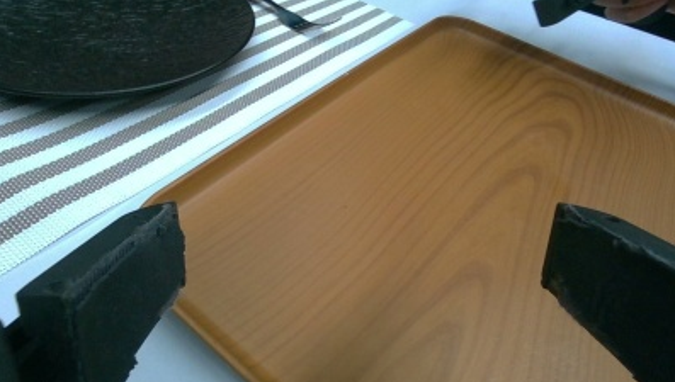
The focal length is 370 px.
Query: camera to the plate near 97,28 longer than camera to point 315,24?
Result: no
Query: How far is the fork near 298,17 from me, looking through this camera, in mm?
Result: Somewhere near 352 millimetres.
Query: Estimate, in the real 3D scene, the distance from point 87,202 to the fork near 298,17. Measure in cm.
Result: ~26 centimetres
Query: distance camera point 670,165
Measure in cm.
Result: 27 centimetres.
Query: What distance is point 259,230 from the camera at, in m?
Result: The depth is 0.18 metres.
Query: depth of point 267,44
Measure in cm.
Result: It's 31 centimetres away.
